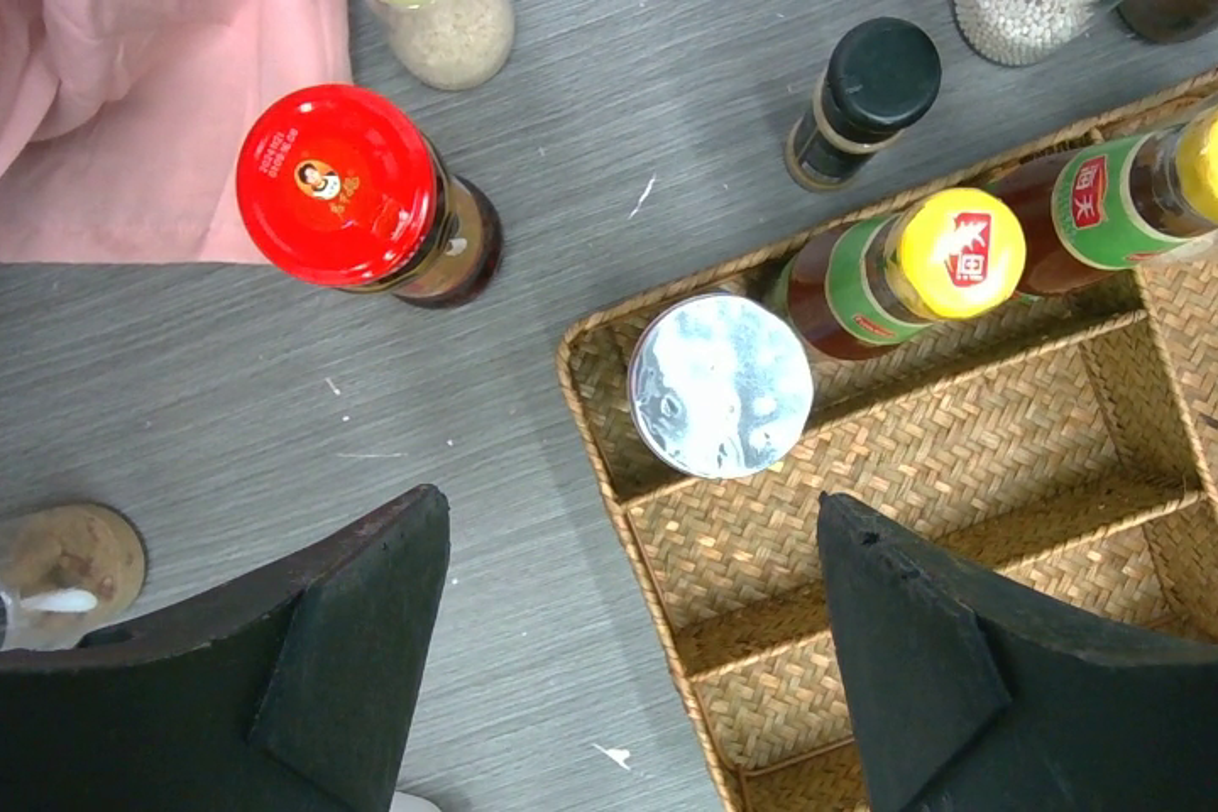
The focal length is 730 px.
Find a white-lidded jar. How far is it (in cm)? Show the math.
Position in the image: (450, 34)
Endpoints: (391, 45), (511, 45)
Size in pixels = 511 - 391 = 120 px
Real size ≈ 5.7 cm
Distance from the camera = focal length · real size / size in pixels = 730 · 5.7 / 120 = 34.7 cm
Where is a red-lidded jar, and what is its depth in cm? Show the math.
Position in the image: (371, 224)
Endpoints: (298, 276), (430, 144)
Size in pixels = √((430 - 298)² + (276 - 144)²) = 187 px
Real size ≈ 6.1 cm
Distance from the camera = focal length · real size / size in pixels = 730 · 6.1 / 187 = 23.8 cm
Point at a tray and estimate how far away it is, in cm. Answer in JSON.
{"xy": [1103, 435], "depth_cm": 37.3}
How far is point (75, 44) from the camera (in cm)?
27.2
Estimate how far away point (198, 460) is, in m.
0.382
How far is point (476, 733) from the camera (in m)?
0.391
